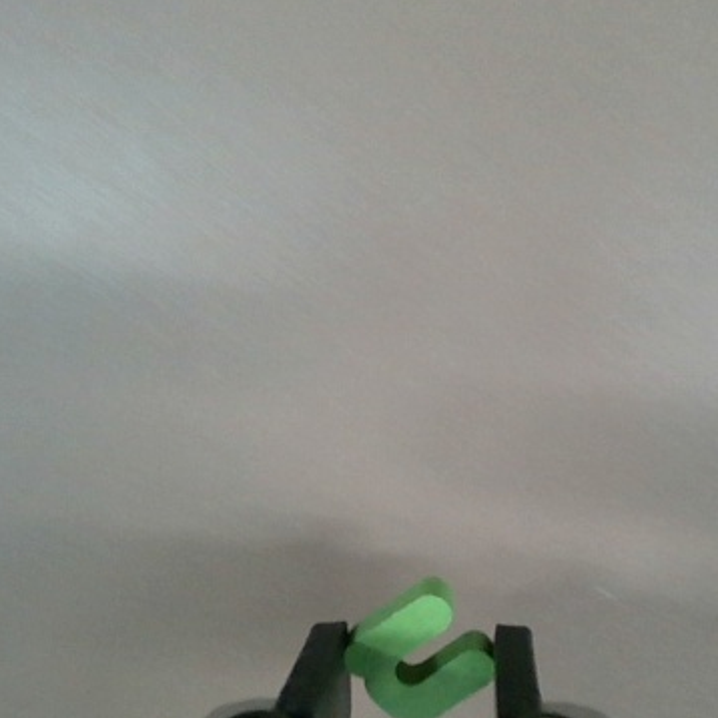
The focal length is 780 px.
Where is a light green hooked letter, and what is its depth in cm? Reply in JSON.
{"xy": [402, 628], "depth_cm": 14.8}
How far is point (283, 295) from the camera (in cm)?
20.3
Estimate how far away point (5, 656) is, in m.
0.21
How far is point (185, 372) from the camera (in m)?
0.20
